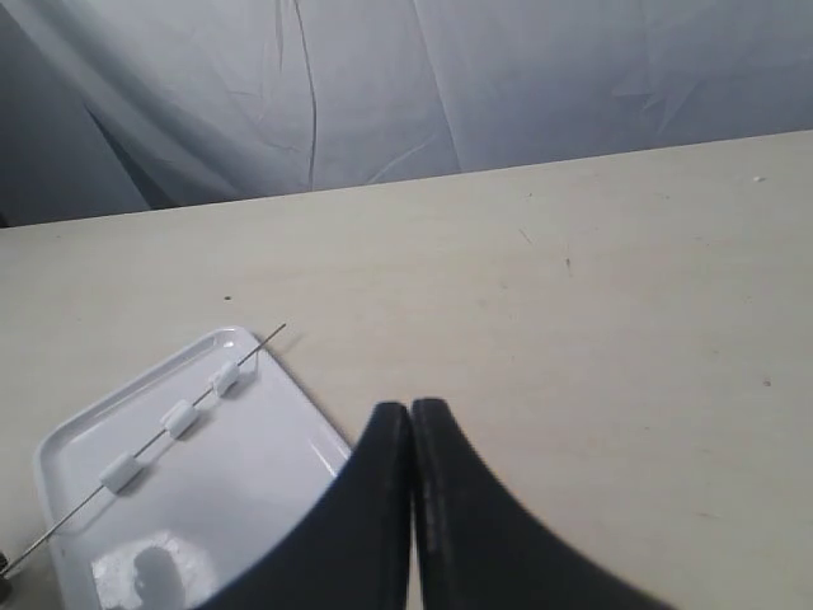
What is the tray at (219, 494)'s position relative to the fingertips, in the tool frame?
Answer:
Expressed in the hand's own frame, the displacement to the tray at (219, 494) is 0.126 m to the left, 0.216 m down and 0.254 m forward.
